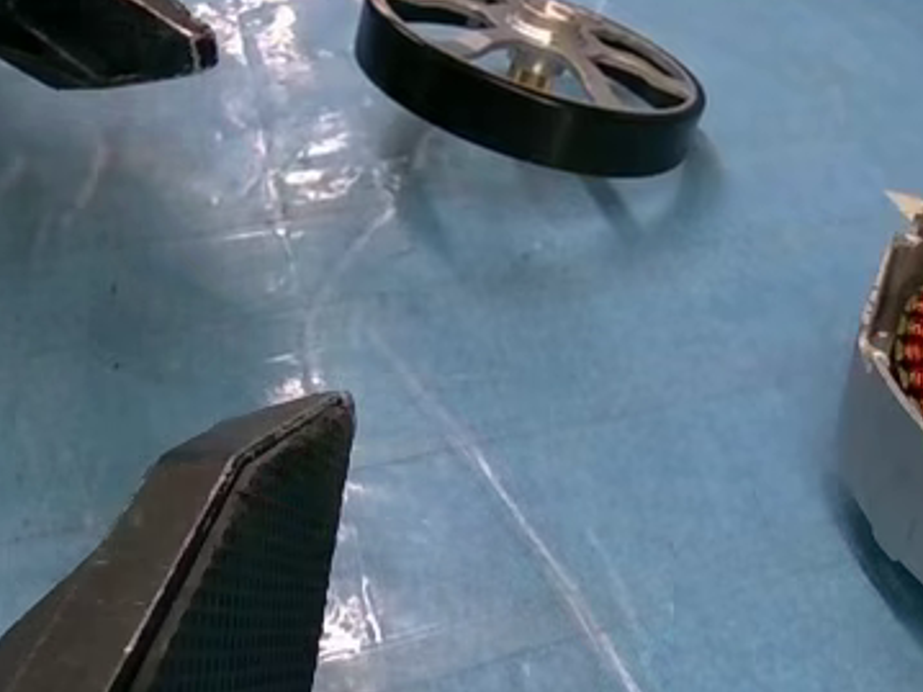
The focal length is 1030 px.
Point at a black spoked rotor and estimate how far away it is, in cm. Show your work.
Position in the image: (479, 81)
Endpoints: (363, 15), (690, 134)
Size in pixels = √((690 − 363)² + (134 − 15)²) = 348 px
True size ≈ 7.5 cm
Depth = focal length × true size / size in pixels = 1030 × 7.5 / 348 = 22.2 cm
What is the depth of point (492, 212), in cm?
22.8
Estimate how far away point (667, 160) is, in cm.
22.7
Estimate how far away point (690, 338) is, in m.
0.197
